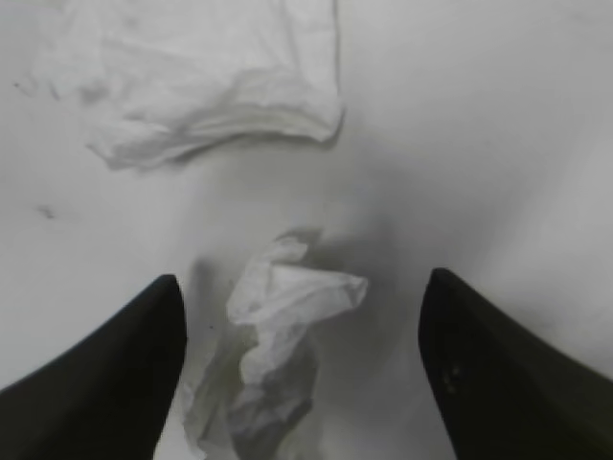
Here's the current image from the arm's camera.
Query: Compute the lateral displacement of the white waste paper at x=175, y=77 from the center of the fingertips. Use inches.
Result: Just about 1.1 in left.
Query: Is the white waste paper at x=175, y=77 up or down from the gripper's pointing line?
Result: The gripper should go up.
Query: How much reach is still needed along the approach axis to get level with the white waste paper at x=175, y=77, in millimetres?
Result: About 7 mm.
